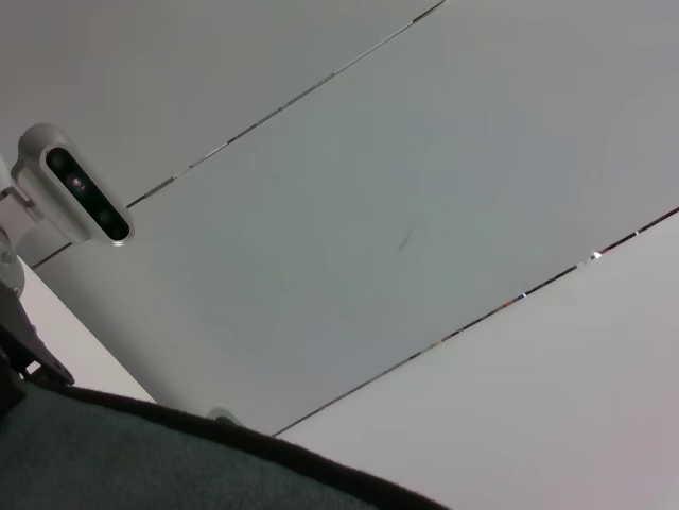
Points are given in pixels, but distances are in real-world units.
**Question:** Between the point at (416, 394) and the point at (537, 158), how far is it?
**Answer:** 385 mm

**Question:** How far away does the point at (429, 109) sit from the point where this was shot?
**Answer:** 859 mm

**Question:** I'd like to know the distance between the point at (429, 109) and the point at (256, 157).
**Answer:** 241 mm

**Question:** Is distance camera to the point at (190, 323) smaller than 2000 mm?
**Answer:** yes

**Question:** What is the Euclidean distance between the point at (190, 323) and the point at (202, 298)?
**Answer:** 48 mm

